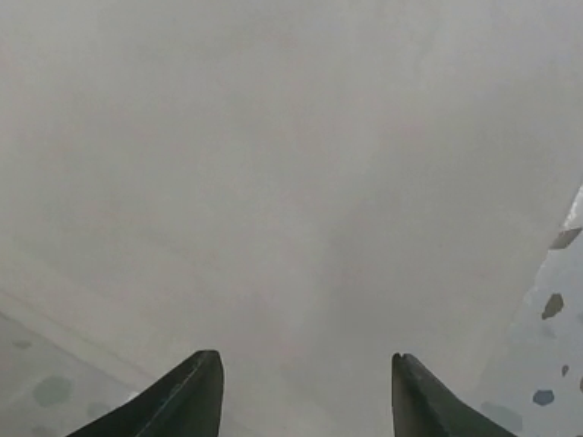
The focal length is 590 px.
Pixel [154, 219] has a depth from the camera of 27 centimetres.
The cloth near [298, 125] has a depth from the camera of 27 centimetres.
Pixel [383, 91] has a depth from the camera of 27 centimetres.
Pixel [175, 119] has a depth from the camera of 27 centimetres.
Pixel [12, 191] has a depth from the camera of 27 centimetres.
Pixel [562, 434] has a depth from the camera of 26 centimetres.
